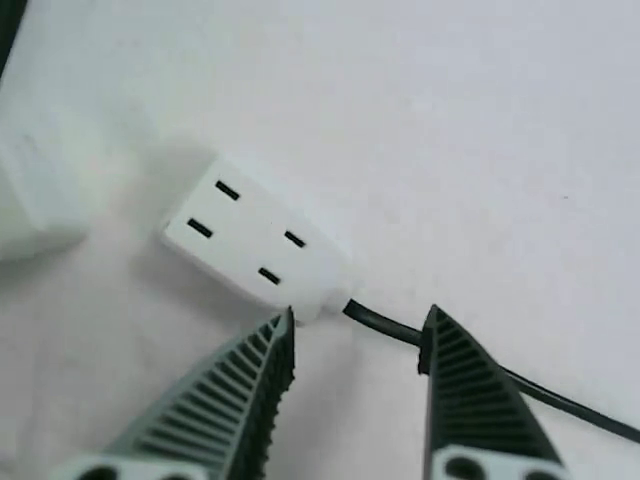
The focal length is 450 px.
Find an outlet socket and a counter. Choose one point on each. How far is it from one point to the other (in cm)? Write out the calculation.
Outlet socket: at (255, 240), depth ~ 13.2 cm
Counter: at (450, 120), depth ~ 16.0 cm
Offset in the image plane ~ 7.8 cm
Depth offset = 16.0 - 13.2 = 2.8 cm
Distance = sqrt(offset in the image plane**2 + depth offset**2) = sqrt(7.8**2 + 2.8**2) = 8.3 cm
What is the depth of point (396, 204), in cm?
15.5
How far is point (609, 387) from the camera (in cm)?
17.0
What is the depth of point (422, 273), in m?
0.156
